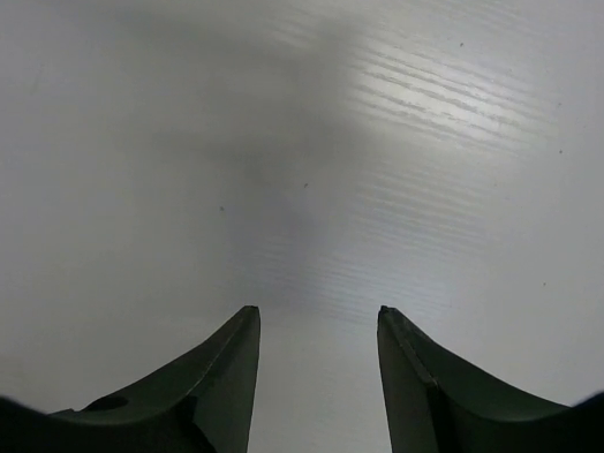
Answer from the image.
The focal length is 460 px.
camera range to the spot at pixel (57, 199): 0.220 m.
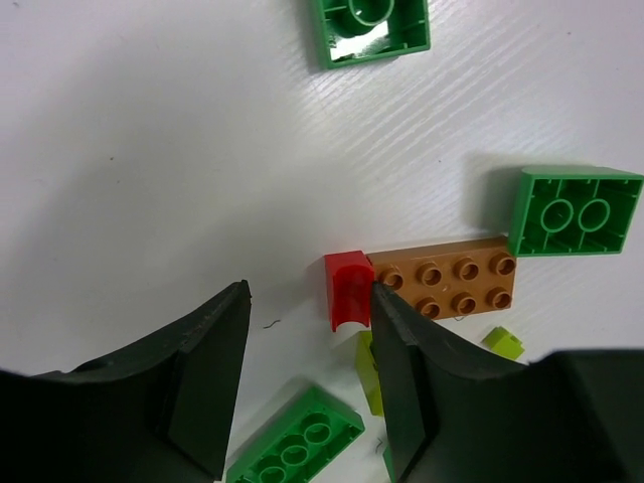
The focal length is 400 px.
camera range to the spot at pixel (193, 163): 0.140 m.
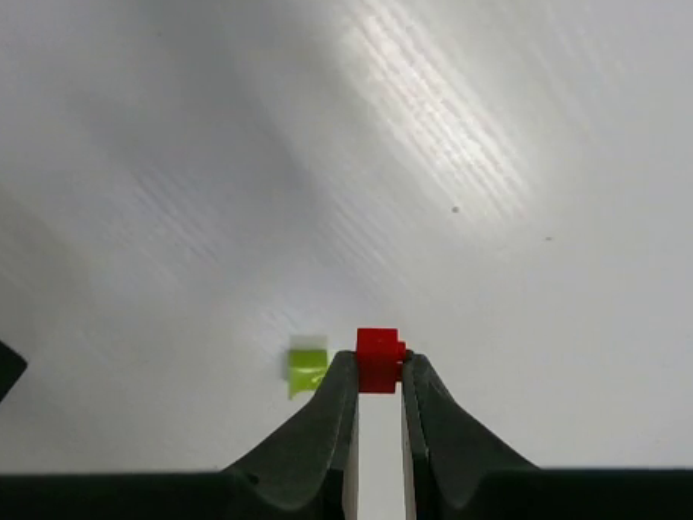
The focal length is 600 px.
camera range to the spot at pixel (391, 133): 0.213 m.
